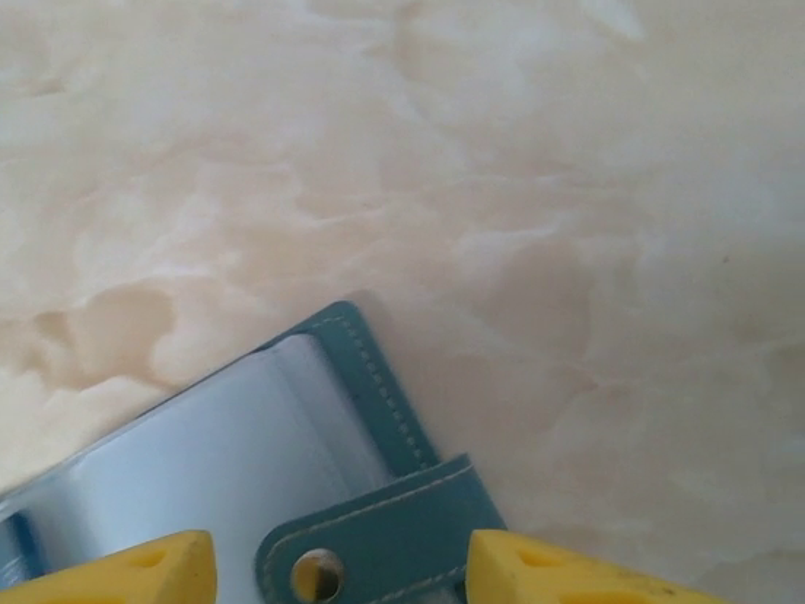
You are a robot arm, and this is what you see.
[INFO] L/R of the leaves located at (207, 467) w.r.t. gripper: left
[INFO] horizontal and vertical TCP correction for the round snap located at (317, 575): left 0 inches, then down 1 inch
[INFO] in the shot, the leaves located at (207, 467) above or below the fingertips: above
